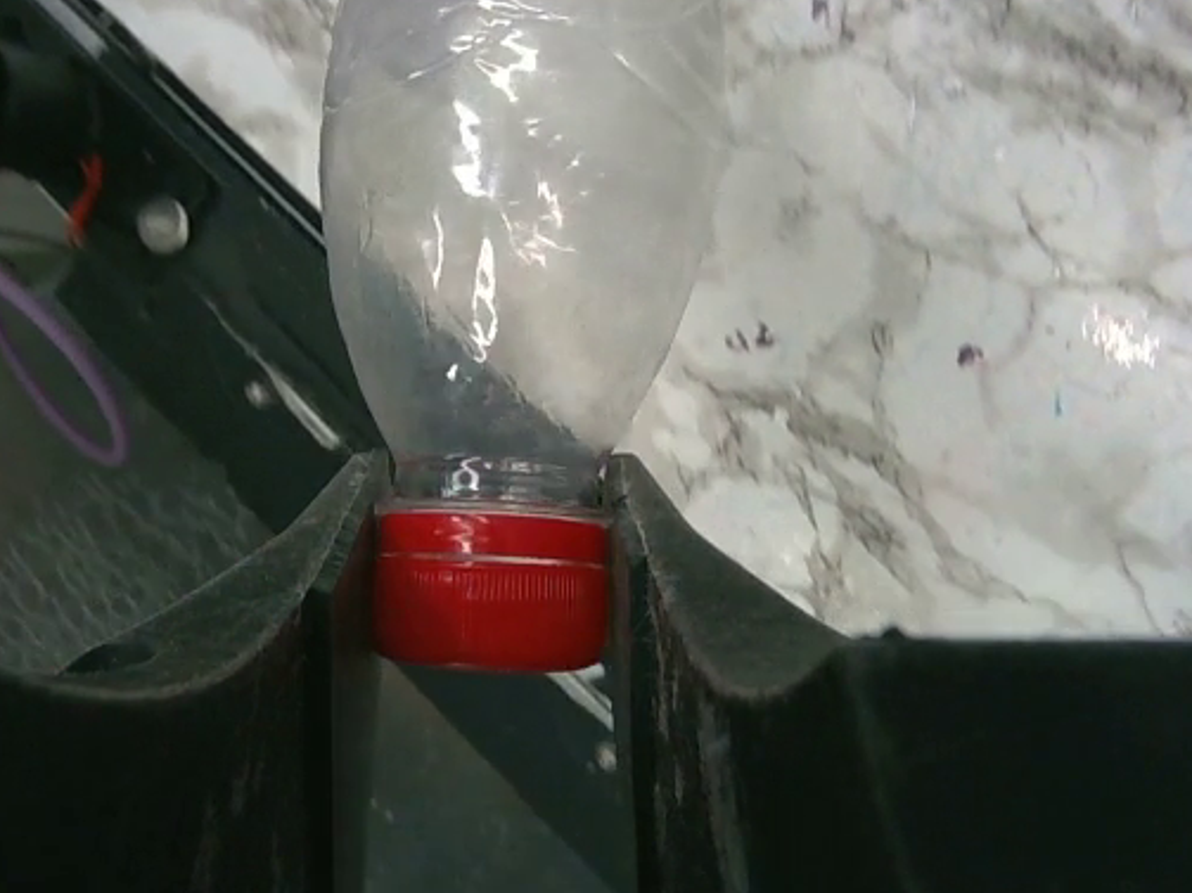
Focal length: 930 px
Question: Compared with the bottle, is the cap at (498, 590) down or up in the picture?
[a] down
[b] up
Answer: a

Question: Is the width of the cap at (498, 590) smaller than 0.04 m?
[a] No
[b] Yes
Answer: b

